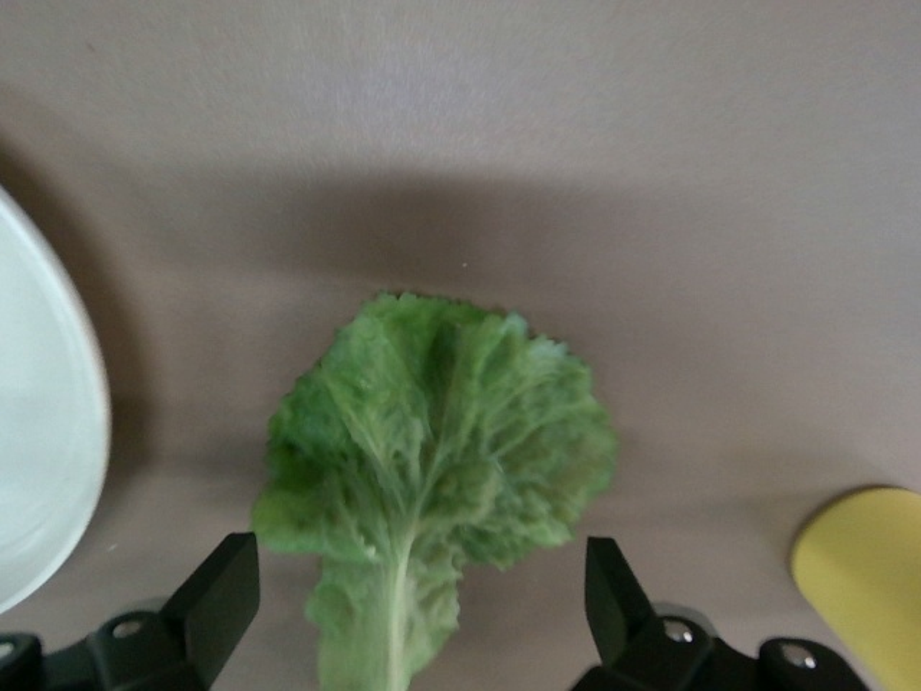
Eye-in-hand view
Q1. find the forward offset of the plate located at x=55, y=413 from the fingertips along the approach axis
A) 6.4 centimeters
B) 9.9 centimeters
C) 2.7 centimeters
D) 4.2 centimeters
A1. C) 2.7 centimeters

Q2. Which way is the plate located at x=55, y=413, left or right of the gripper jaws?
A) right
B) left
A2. B) left

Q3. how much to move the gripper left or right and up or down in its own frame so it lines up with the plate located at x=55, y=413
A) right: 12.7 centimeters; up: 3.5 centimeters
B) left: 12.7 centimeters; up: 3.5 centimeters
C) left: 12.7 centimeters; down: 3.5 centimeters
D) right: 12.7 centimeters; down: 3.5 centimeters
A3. B) left: 12.7 centimeters; up: 3.5 centimeters

